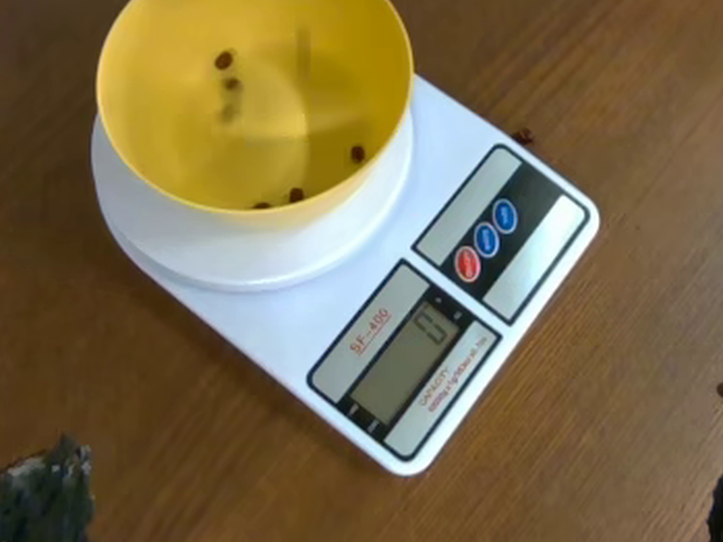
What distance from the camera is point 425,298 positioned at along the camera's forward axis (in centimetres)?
29.3

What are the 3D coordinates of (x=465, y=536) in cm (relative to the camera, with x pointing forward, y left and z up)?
(28.2, -4.4, -11.2)

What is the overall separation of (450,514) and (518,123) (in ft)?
0.629

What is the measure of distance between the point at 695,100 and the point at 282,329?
24.2cm

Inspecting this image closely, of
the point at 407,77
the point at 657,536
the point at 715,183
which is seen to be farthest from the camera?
the point at 715,183

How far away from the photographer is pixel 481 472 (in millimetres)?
289

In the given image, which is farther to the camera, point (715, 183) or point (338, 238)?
point (715, 183)

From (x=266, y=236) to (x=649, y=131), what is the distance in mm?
202

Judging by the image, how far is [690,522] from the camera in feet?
0.911

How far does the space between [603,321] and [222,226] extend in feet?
0.579

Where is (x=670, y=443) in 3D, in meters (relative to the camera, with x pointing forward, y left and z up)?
(0.288, -0.136, -0.076)

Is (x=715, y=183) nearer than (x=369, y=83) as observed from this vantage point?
No

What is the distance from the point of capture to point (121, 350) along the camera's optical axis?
314mm

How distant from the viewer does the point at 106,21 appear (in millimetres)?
371

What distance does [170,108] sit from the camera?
297 mm

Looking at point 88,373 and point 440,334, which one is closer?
point 440,334

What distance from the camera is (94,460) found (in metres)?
0.300

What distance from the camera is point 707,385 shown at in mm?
294

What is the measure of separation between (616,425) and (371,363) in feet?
0.368

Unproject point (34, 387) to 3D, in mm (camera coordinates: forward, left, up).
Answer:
(311, 145, -52)

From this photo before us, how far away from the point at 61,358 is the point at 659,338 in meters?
0.273

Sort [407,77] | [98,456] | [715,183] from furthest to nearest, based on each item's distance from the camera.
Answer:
[715,183] > [98,456] > [407,77]

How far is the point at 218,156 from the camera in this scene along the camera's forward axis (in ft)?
0.970
